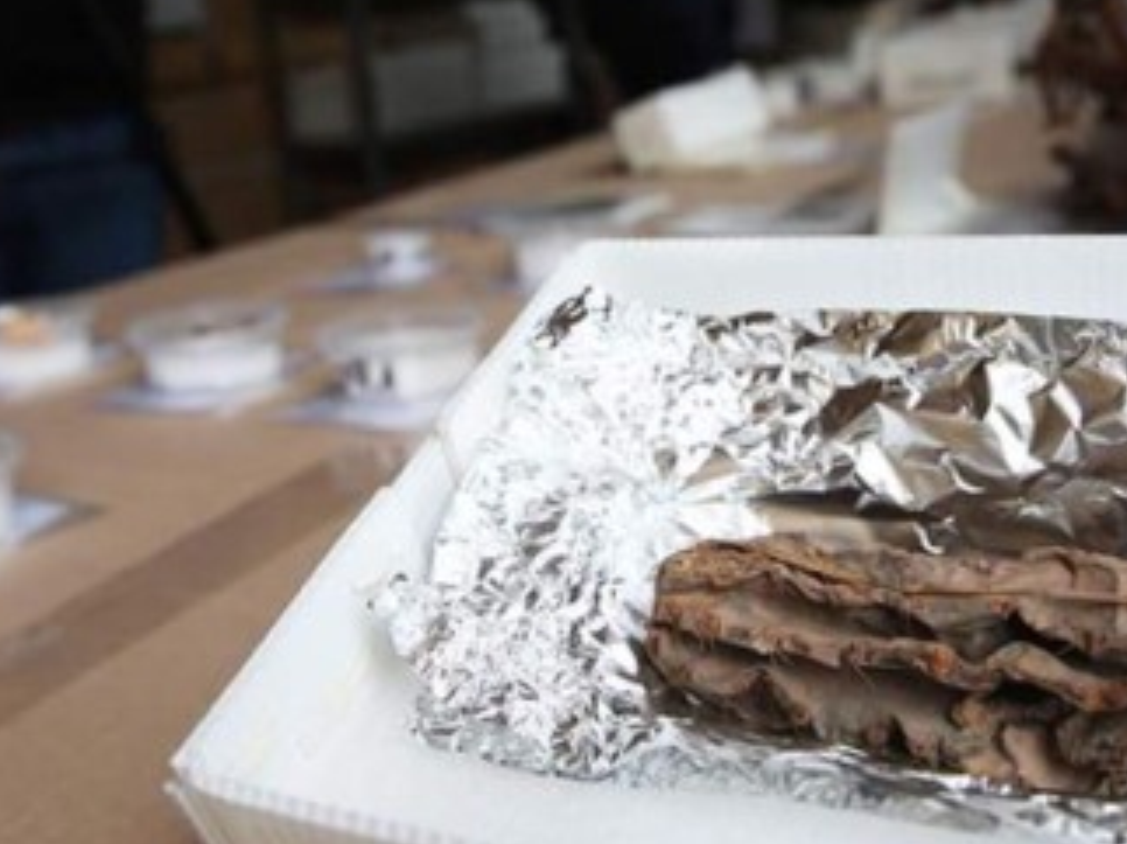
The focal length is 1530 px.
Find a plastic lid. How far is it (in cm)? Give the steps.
Pixel: (208, 327)
Endpoints: (127, 334), (285, 320)
Size in the image = √((285 - 127)² + (334 - 320)²) = 159 px
True size ≈ 8.5 cm
Depth = focal length × true size / size in the image = 1530 × 8.5 / 159 = 81.8 cm
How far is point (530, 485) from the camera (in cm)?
45.5
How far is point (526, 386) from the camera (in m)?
0.47
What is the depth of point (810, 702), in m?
0.40
